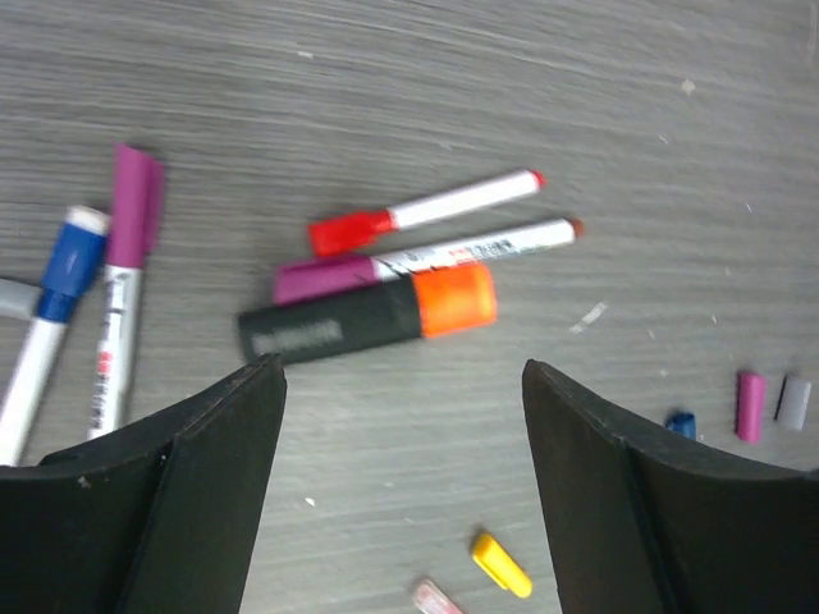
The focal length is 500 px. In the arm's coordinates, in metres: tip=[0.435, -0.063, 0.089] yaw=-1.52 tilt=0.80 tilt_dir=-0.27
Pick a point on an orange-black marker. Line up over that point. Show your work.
Orange-black marker: at (433, 303)
Where the gripper would land: (362, 333)
Gap right in the image ~ 0.029 m
Gap up in the image ~ 0.012 m
Image right, in the arm's axes = (cos(yaw), sin(yaw)) = (cos(-1.52), sin(-1.52)) = (0.051, -0.999)
Image up, in the arm's axes = (-sin(yaw), cos(yaw)) = (0.999, 0.051)
Move = gap right * image right + gap up * image up = 0.029 * (0.051, -0.999) + 0.012 * (0.999, 0.051) = (0.013, -0.028) m
Target = tip + move = (0.435, -0.063) + (0.013, -0.028) = (0.448, -0.091) m
Distance to move = sqrt(0.013**2 + (-0.028)**2) = 0.031 m
Lined up before the move (within 0.02 m)? 0.031 >= 0.02, so no
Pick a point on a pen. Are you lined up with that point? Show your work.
Pen: at (137, 173)
Where the gripper would land: (362, 333)
Gap right in the image ~ -0.079 m
Gap up in the image ~ 0.060 m
Image right, in the arm's axes = (cos(yaw), sin(yaw)) = (cos(-1.52), sin(-1.52)) = (0.051, -0.999)
Image up, in the arm's axes = (-sin(yaw), cos(yaw)) = (0.999, 0.051)
Move = gap right * image right + gap up * image up = -0.079 * (0.051, -0.999) + 0.060 * (0.999, 0.051) = (0.056, 0.082) m
Target = tip + move = (0.435, -0.063) + (0.056, 0.082) = (0.491, 0.019) m
Distance to move = sqrt(0.056**2 + 0.082**2) = 0.099 m
Lined up (within 0.02 m)? 0.099 >= 0.02, so no
